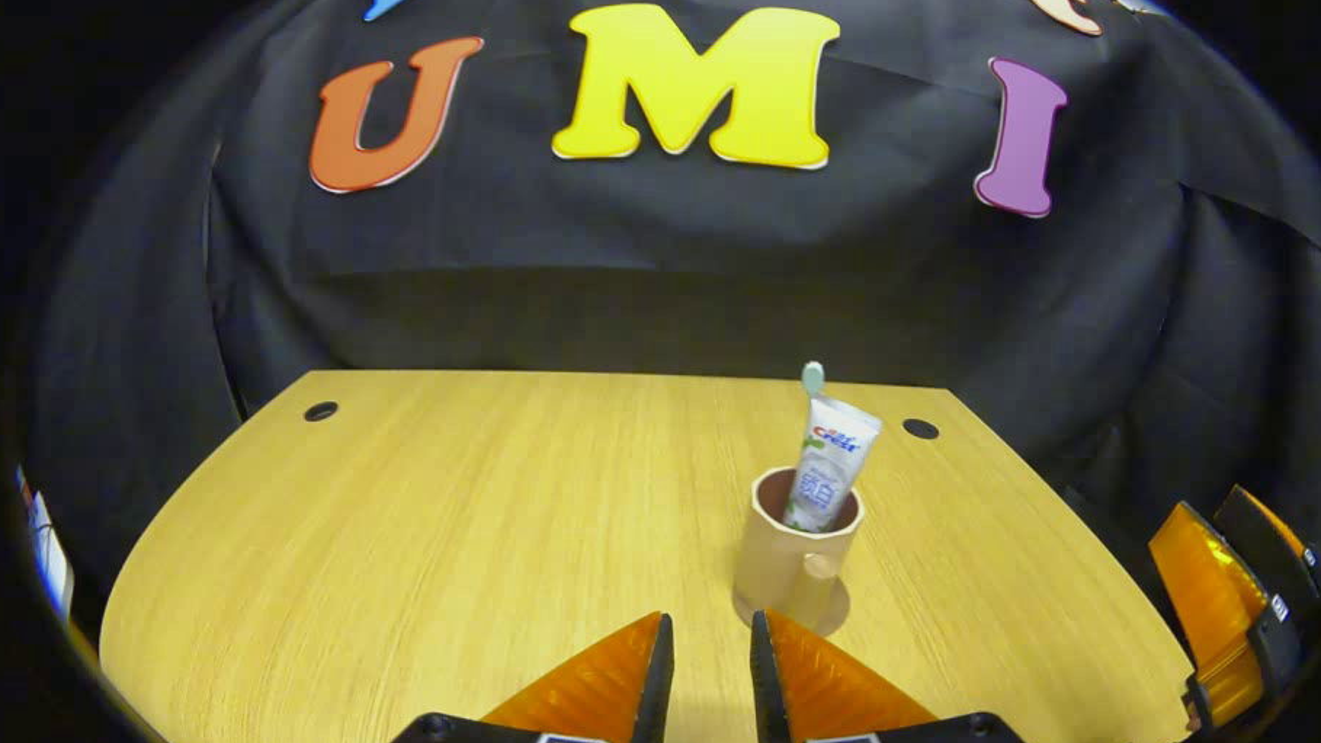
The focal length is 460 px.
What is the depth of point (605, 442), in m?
0.458
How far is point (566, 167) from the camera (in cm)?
42.7
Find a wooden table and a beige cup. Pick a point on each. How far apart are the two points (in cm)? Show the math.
Wooden table: pixel (435, 525), depth ≈ 32.9 cm
Beige cup: pixel (792, 561), depth ≈ 25.9 cm
Offset across the image ≈ 27.9 cm
Depth offset = 32.9 - 25.9 = 7.0 cm
Straight-line distance = √(offset across the image² + depth offset²) = √(27.9² + 7.0²) = 28.8 cm
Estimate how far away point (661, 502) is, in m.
0.395
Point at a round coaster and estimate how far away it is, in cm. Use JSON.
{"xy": [830, 617], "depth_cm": 29.6}
